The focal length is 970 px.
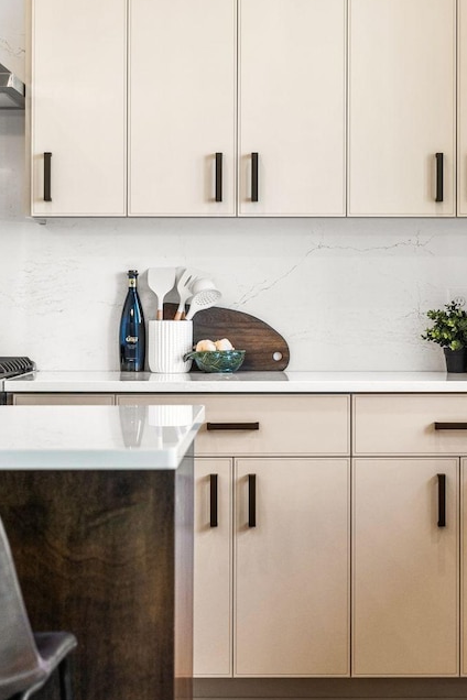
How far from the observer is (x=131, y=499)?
1.61 m

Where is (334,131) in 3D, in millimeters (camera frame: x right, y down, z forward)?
(322, -700, 3046)

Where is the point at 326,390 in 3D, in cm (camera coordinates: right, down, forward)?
(28, 12, 286)

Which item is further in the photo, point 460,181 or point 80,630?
point 460,181

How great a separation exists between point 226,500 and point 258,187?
0.98 m

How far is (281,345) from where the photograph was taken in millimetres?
3386

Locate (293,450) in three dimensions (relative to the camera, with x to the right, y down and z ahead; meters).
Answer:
(0.18, 0.30, 2.89)

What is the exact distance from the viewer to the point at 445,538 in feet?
9.47

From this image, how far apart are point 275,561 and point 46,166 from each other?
4.68 feet

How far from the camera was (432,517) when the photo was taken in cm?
289

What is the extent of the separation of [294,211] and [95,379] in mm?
819

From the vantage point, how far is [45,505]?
5.38 ft

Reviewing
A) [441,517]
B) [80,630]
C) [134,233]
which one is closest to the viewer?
[80,630]

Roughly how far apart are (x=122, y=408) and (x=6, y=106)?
5.56 ft

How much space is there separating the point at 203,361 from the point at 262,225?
0.57m

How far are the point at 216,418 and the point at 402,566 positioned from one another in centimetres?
70

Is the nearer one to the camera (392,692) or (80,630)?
(80,630)

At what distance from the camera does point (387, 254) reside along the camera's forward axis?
339 cm

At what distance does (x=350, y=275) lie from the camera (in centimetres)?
340

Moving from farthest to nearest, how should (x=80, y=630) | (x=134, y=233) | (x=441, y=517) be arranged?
1. (x=134, y=233)
2. (x=441, y=517)
3. (x=80, y=630)

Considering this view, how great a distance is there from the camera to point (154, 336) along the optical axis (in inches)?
127

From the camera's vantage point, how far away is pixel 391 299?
3.39 metres
